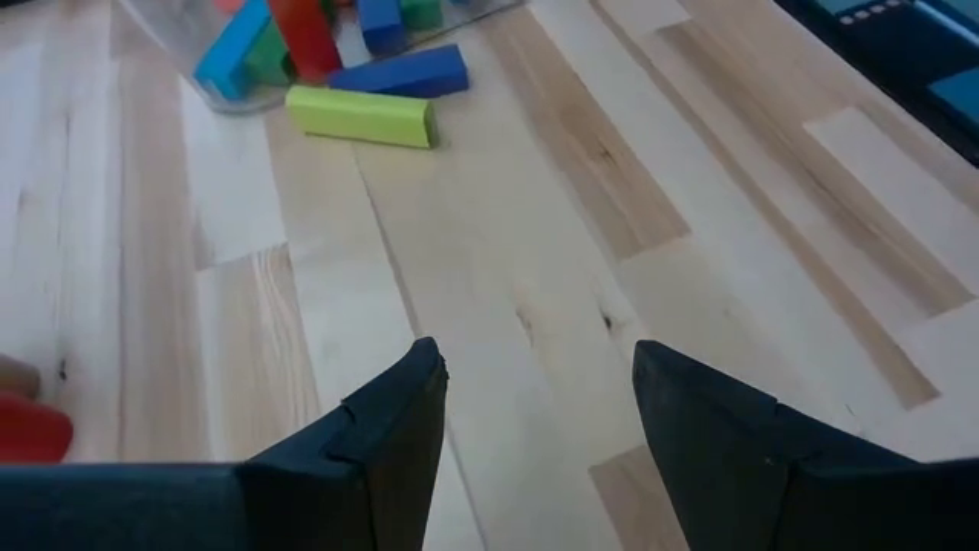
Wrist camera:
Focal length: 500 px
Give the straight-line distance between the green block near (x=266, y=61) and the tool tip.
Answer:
26.5 centimetres, roughly.
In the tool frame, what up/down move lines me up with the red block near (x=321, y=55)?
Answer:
It's 8.0 centimetres up in the gripper's frame.
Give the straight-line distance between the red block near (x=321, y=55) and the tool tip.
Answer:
24.9 centimetres, roughly.
